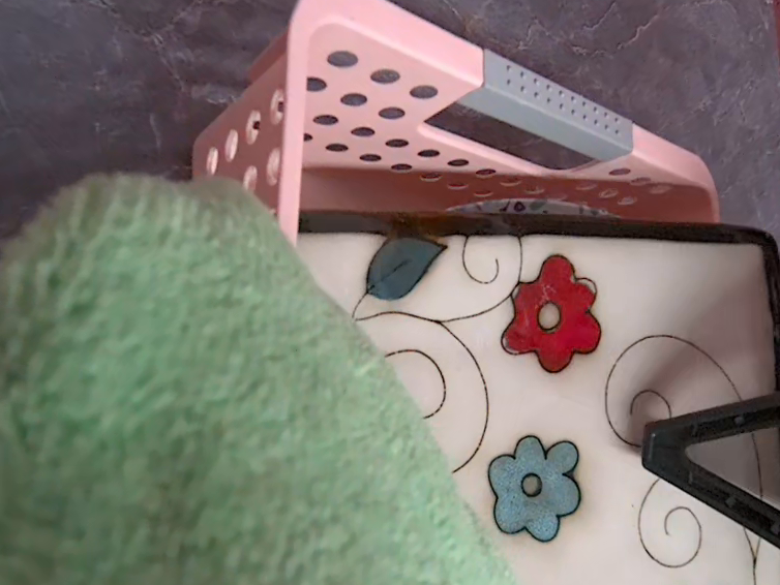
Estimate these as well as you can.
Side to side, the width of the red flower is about 1.5 inches.
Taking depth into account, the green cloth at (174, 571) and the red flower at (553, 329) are 8.6 inches apart.
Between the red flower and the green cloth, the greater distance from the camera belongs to the red flower.
